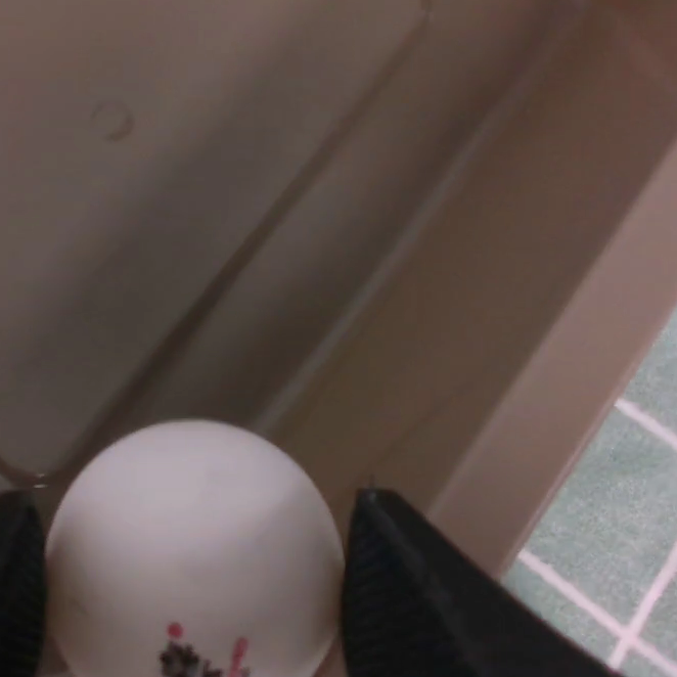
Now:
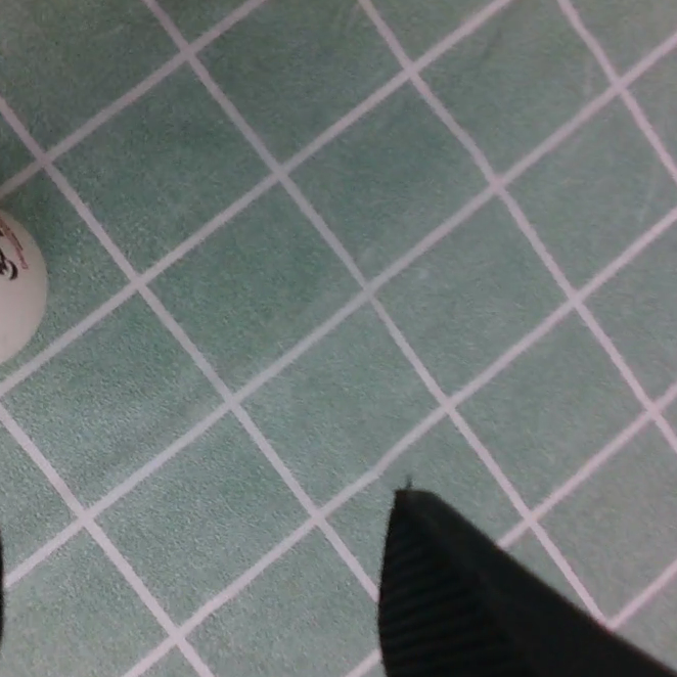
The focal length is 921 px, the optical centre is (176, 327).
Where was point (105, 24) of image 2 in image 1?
hidden
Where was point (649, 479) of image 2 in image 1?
out of view
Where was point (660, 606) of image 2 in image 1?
out of view
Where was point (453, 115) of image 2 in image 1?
out of view
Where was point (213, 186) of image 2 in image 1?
[668, 510]
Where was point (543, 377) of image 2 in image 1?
out of view
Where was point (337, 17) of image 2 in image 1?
out of view
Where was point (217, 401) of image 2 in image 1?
out of view
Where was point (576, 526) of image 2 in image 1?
out of view
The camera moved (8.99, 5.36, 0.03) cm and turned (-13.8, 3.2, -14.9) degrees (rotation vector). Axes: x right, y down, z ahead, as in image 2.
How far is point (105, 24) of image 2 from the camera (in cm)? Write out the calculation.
In image 1: hidden, so can't triangulate
Depth by eye ≈ 23.9 cm
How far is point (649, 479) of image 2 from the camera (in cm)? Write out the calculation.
In image 1: out of view, so can't triangulate
Depth by eye ≈ 26.1 cm
